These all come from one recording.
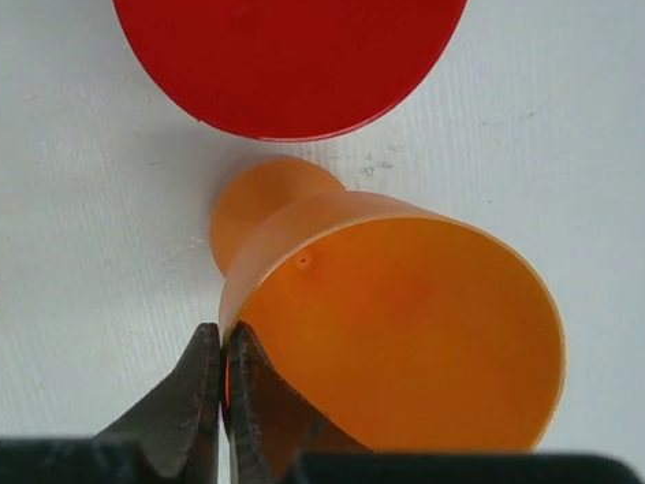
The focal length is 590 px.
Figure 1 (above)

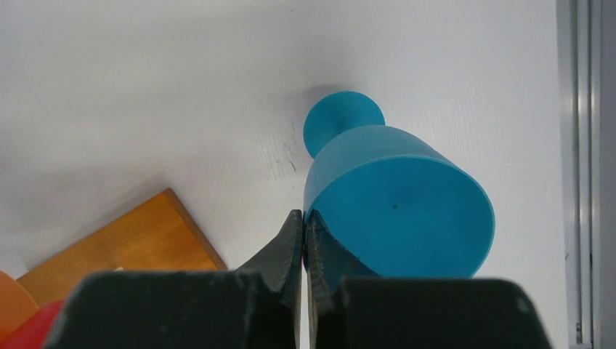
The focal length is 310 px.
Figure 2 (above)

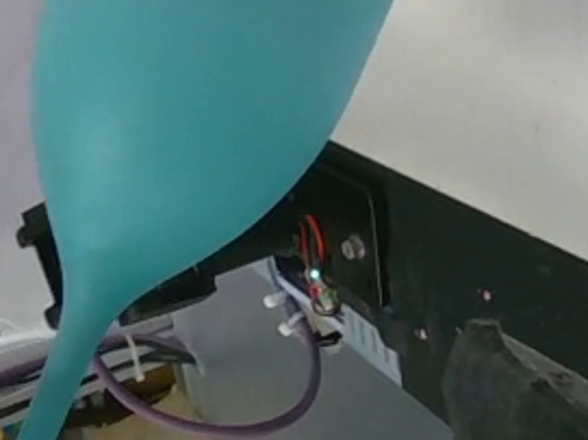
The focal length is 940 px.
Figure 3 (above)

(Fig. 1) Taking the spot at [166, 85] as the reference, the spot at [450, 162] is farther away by 20 centimeters.
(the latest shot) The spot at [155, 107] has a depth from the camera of 20 centimeters.
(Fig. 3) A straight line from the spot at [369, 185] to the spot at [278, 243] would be 10 centimeters long.
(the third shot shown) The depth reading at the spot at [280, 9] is 20 centimeters.
